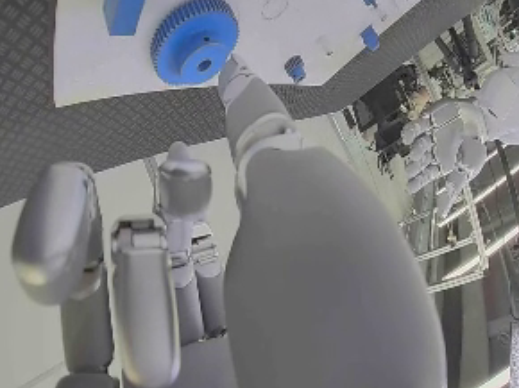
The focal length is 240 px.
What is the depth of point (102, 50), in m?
0.120
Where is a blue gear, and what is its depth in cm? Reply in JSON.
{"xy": [199, 36], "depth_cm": 13.2}
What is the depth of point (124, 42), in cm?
12.4
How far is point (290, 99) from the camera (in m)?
0.423
